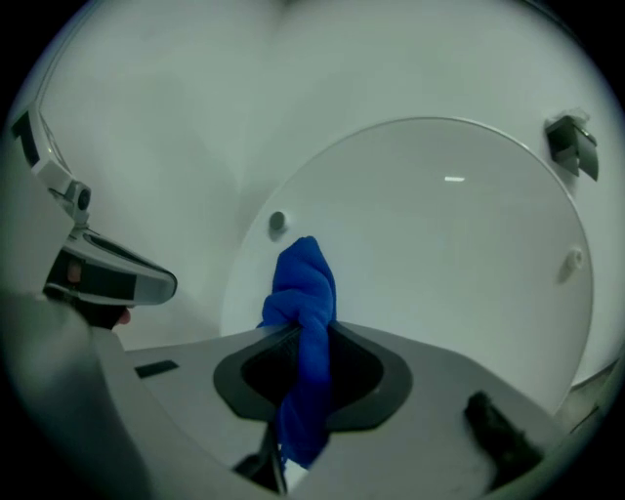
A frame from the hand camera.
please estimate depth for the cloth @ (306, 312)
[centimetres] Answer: The camera is 9.7 cm from the cloth @ (306, 312).
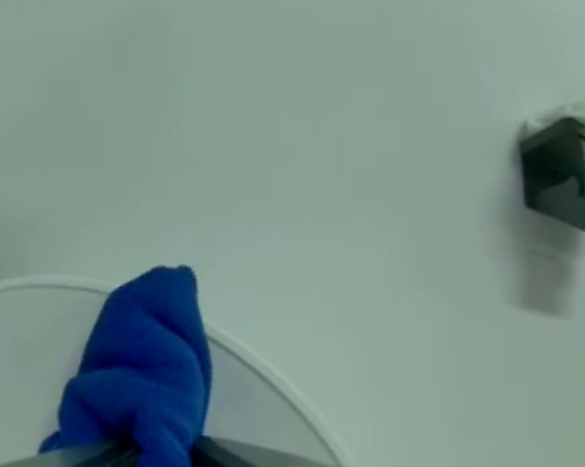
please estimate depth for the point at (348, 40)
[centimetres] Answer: The camera is 44.4 cm from the point at (348, 40).
